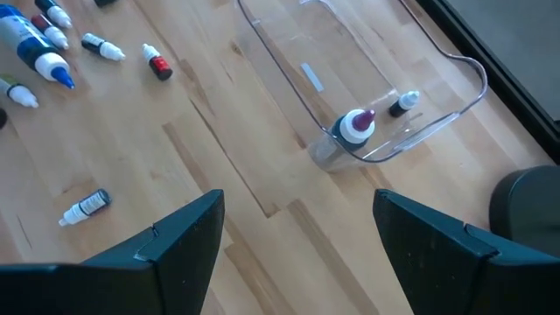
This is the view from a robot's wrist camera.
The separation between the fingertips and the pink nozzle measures fifteen centimetres.
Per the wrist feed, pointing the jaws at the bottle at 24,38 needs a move up.
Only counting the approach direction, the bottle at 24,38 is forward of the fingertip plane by twenty-three centimetres.
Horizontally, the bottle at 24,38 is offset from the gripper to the left.
